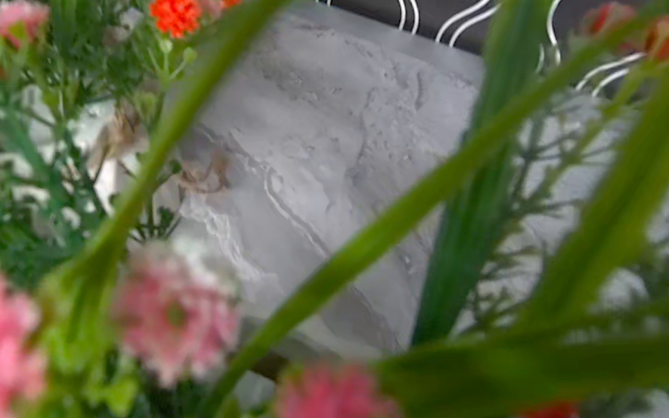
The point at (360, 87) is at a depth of 11.5 in.
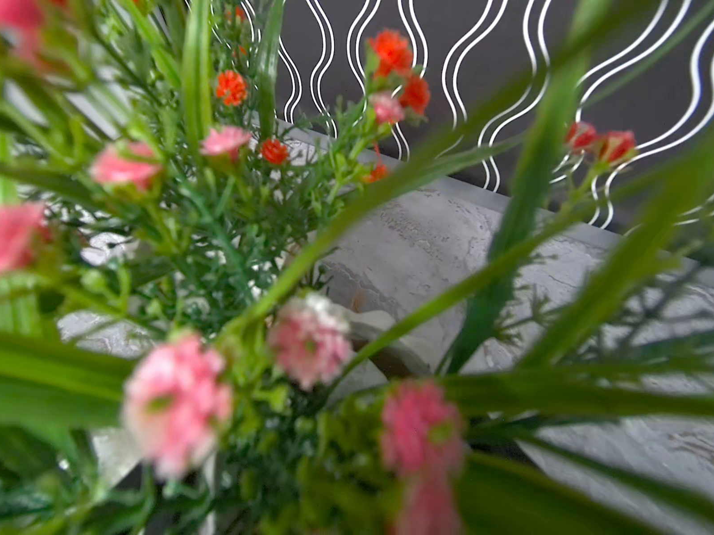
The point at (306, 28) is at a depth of 10.3 in.
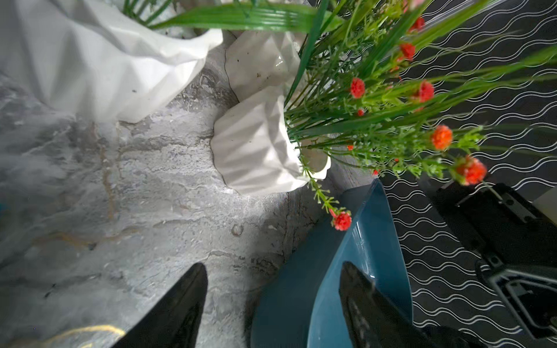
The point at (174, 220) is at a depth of 5.7 in.
